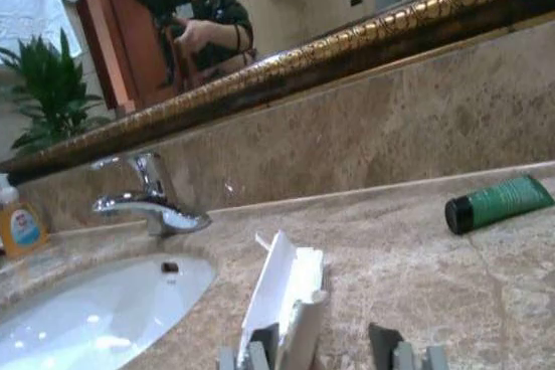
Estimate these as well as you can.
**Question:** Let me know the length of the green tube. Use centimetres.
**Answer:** 9.8 cm.

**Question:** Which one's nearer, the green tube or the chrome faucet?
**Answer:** The nearer one is the green tube.

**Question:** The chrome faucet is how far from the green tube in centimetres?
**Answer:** Just about 51.7 cm.

